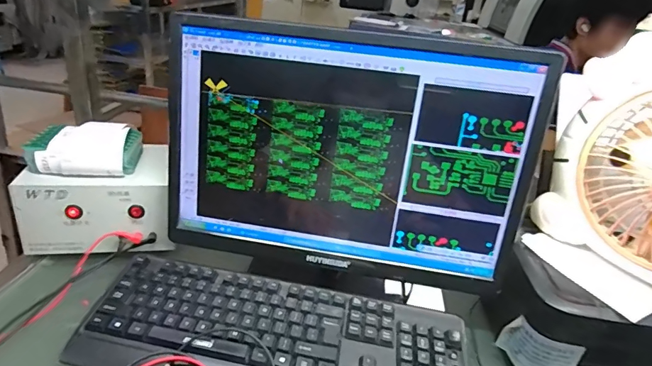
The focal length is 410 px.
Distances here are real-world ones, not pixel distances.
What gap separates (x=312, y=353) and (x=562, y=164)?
37.6 centimetres

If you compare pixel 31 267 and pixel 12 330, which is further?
pixel 31 267

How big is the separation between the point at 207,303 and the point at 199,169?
0.166 m

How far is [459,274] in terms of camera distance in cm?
52.8

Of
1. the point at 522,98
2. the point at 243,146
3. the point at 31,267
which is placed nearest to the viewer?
the point at 522,98

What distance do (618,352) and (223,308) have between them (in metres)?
0.438

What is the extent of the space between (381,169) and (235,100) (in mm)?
193

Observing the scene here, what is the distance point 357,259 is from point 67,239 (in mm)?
404

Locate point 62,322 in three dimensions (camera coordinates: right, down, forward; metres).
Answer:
(-0.312, 0.165, 0.480)

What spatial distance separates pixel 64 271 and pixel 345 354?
1.351 ft

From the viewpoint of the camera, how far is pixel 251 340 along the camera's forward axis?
1.496 feet

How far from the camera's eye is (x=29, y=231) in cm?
54.7

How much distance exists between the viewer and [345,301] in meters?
0.519

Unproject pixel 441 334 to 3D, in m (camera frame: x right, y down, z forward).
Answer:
(0.136, 0.179, 0.495)

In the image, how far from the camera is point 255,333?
1.519 feet

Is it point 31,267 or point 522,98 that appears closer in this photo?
point 522,98

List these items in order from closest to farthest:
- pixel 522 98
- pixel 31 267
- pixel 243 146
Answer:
pixel 522 98
pixel 243 146
pixel 31 267

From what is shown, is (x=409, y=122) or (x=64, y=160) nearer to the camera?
(x=409, y=122)

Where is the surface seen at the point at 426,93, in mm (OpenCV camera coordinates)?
(113, -100, 464)

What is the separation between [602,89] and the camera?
48.0 cm

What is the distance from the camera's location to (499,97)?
45.5 centimetres

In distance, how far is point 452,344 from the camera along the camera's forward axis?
490 mm

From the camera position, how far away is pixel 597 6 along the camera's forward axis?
1.305 meters
